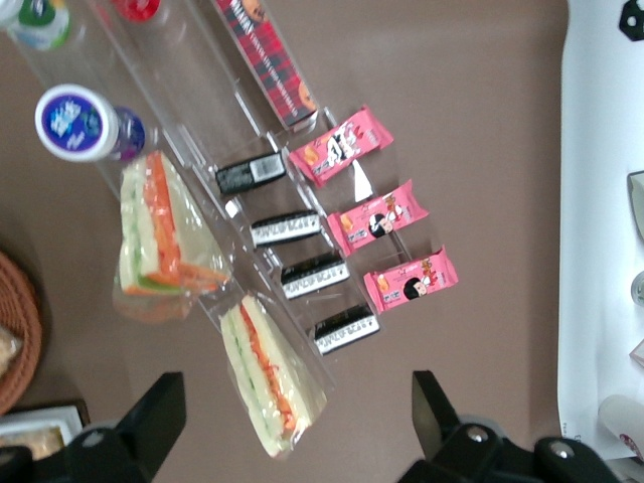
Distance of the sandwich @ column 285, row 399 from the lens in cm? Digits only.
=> 33.7
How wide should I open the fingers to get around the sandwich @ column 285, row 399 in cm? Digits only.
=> 6.3
